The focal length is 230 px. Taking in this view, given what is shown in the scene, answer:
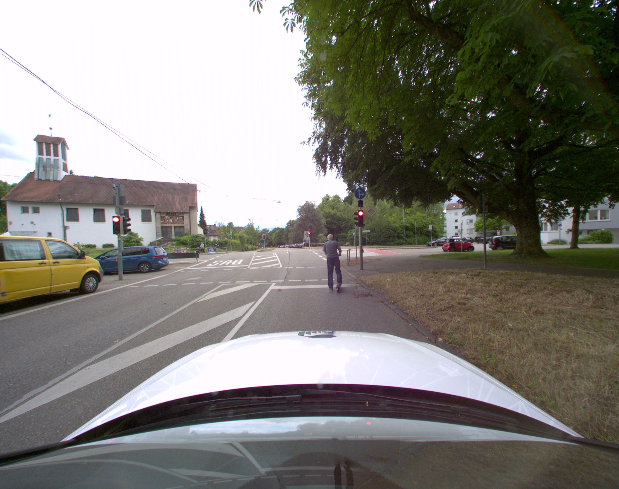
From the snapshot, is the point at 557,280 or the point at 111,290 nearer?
the point at 557,280

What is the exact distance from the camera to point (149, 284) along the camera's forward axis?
9.45 m

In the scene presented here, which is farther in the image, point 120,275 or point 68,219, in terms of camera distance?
point 68,219

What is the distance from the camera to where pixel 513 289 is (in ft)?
16.8

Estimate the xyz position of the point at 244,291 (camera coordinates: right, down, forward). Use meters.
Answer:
(-2.19, 1.49, 7.29)

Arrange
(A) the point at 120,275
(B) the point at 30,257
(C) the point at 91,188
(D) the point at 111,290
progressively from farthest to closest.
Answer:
(C) the point at 91,188, (A) the point at 120,275, (D) the point at 111,290, (B) the point at 30,257

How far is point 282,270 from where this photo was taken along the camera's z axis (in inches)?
506

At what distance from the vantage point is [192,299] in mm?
6504

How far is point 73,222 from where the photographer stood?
37.8m

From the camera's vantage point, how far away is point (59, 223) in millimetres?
36932

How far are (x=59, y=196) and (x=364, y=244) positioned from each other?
2024 inches

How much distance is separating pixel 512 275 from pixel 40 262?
13253 millimetres

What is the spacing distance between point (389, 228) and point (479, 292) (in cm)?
3913

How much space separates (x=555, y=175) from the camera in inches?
508

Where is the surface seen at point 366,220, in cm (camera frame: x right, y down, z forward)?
(1271, -548, 5633)

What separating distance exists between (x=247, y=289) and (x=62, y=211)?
4847 centimetres

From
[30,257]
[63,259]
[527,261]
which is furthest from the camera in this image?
[527,261]

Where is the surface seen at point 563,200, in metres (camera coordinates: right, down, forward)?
(14.60, -2.46, 13.52)

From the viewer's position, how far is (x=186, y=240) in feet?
124

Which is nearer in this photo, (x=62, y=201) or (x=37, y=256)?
(x=37, y=256)

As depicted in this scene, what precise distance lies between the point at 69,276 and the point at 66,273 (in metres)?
0.14

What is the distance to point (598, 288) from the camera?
4523 mm

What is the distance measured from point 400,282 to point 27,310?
395 inches
